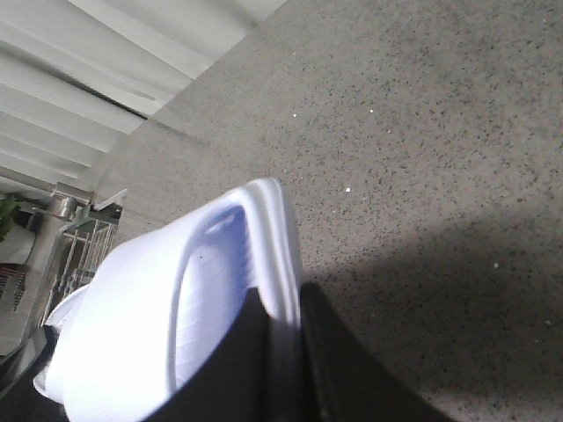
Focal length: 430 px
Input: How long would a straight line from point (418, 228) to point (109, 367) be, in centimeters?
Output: My estimate is 23.9 cm.
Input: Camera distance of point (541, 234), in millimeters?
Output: I'd estimate 255 mm.
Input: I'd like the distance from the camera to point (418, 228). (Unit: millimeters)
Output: I'd estimate 324 mm.
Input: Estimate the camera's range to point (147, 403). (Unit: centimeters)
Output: Somewhere near 13.4 cm.
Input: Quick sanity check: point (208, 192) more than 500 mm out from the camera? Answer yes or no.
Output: Yes.
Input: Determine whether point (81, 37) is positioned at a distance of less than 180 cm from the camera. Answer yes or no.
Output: Yes.
